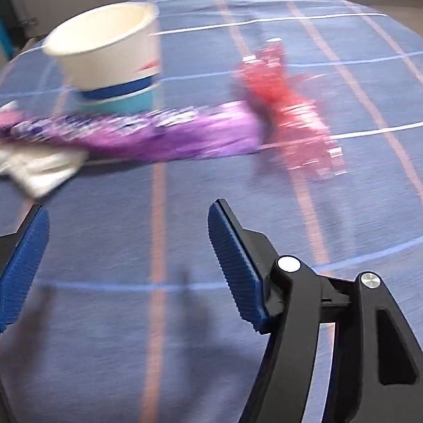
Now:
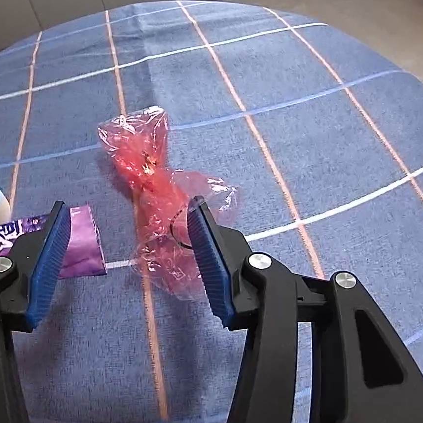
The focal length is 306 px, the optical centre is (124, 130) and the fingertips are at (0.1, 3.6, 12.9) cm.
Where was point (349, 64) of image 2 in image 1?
[406, 43]
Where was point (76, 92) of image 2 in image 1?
[201, 39]
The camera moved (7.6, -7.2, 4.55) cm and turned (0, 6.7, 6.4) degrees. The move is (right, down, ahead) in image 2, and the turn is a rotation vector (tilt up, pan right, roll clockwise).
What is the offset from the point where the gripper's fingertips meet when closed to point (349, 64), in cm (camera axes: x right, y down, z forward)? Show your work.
In image 1: (406, 43)
Lens distortion: too large to triangulate
Depth ≈ 20.6 cm
Right of the camera ≈ 19.4 cm
Down from the camera ≈ -5.6 cm
From the fingertips = (right, down, depth) − fingertips = (19.4, -5.6, 20.6) − (0.1, 3.6, 12.9) = (19.3, -9.2, 7.7) cm
Would the fingertips close on that exact spot? no
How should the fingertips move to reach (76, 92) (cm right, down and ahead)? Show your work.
In image 1: (201, 39)
Lens distortion: small
With the camera's turn undone = (201, 39) rotated by (0, -6.7, -6.4) degrees = (154, 35)
Parallax in x = 154 − 76 = 78 px
Pixels from centre = 154 − 124 = 30 px
Depth = (focal length × move right − pixels from centre × move ahead) / parallax = (306 × 7.6 − 30 × 4.55) / 78 = (2325.6 − 136.5) / 78 = 2189.1 / 78 = 28.1 cm
Right of the camera = (x − centre x) × depth / focal length = (76 − 124) × 28.1 / 306 = -4.4 cm
Down from the camera = (y − centre y) × depth / focal length = (92 − 130) × 28.1 / 306 = -3.5 cm
From the fingertips = (right, down, depth) − fingertips = (-4.4, -3.5, 28.1) − (0.1, 3.6, 12.9) = (-4.5, -7.1, 15.2) cm
Would the fingertips close on that exact spot? no
